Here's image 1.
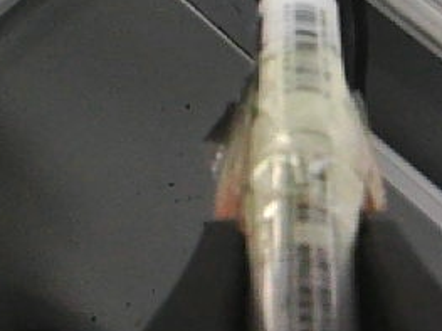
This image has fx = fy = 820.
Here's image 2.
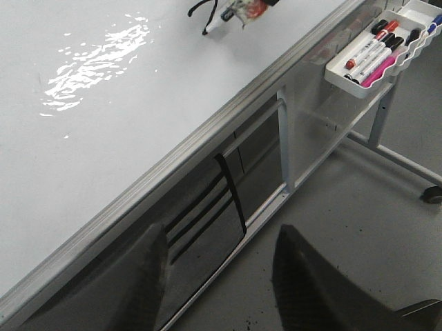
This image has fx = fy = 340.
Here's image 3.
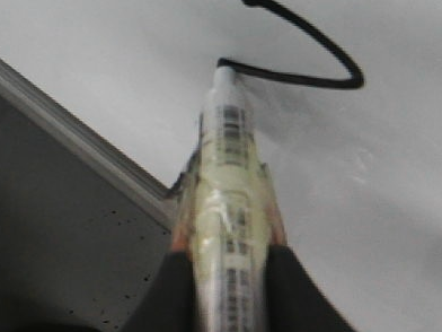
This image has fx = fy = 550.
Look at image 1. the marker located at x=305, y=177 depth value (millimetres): 107
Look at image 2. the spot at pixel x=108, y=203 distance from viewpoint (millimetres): 331
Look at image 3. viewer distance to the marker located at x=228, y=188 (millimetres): 116
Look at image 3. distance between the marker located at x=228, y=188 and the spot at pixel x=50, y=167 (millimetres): 1069
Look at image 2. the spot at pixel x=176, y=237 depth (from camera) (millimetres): 495
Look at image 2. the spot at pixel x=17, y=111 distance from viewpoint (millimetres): 284
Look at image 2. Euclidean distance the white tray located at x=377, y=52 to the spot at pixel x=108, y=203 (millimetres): 517
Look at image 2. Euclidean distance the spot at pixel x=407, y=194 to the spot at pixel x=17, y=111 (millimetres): 1205
